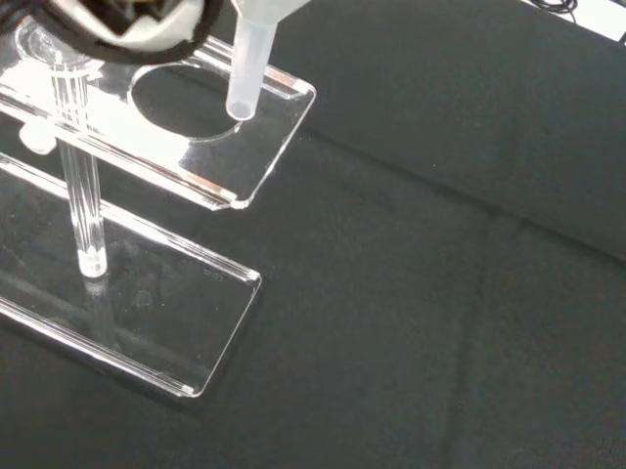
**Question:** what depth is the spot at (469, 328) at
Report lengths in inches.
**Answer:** 17 in.

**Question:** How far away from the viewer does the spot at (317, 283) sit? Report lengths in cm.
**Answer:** 43 cm.

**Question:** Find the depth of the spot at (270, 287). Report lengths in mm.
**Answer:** 418 mm.

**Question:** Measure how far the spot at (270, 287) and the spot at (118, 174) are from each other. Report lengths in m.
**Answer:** 0.14 m.

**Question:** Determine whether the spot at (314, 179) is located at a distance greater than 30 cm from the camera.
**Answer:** Yes.

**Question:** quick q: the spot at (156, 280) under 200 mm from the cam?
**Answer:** No.

